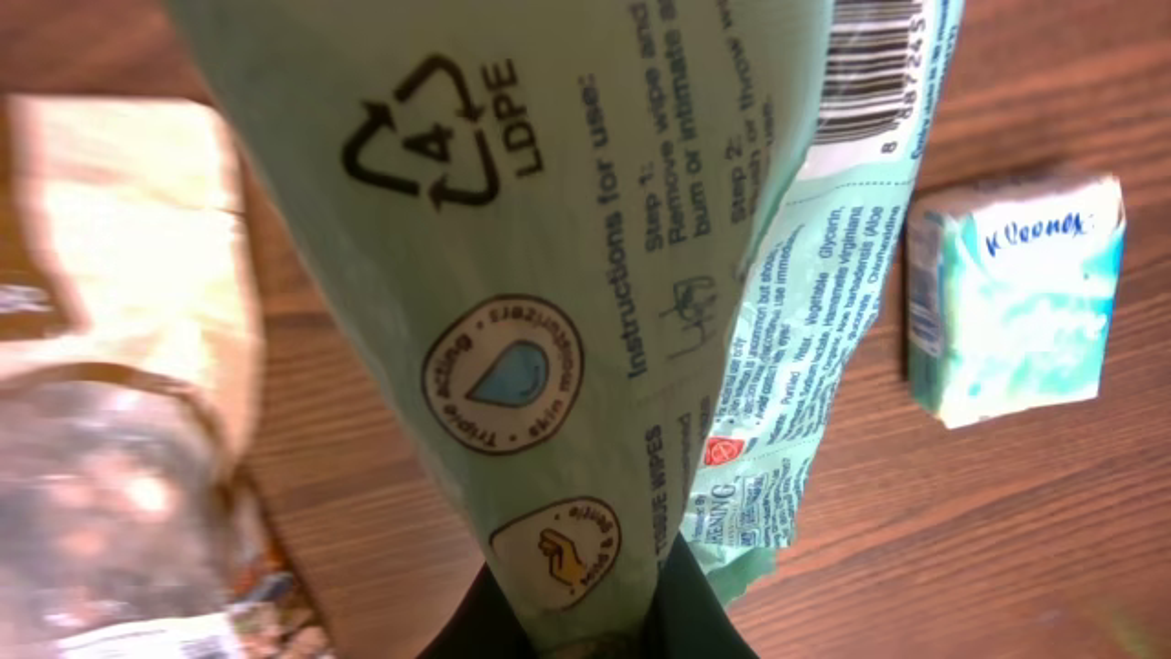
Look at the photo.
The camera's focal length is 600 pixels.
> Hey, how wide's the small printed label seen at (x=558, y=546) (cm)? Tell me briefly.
1.2 cm, roughly.
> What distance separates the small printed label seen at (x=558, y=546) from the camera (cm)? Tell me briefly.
Close to 6.3 cm.
